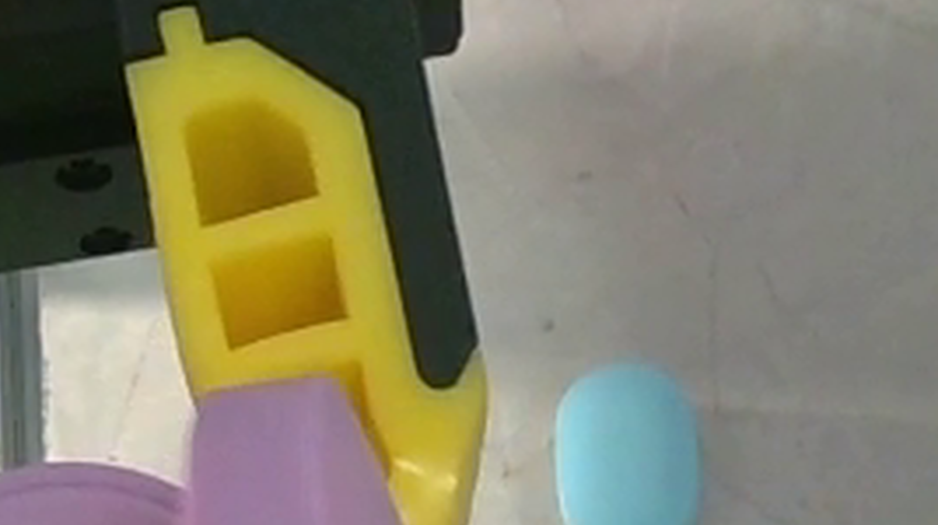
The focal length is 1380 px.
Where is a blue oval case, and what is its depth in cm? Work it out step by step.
Pixel: (624, 463)
Edge pixels: (554, 465), (701, 465)
Apparent span = 701 - 554 = 147 px
Actual span ≈ 4.2 cm
Distance = focal length * actual span / apparent span = 1380 * 4.2 / 147 = 39.4 cm
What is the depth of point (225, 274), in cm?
11.4
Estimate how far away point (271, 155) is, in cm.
12.1
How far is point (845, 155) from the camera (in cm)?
46.2
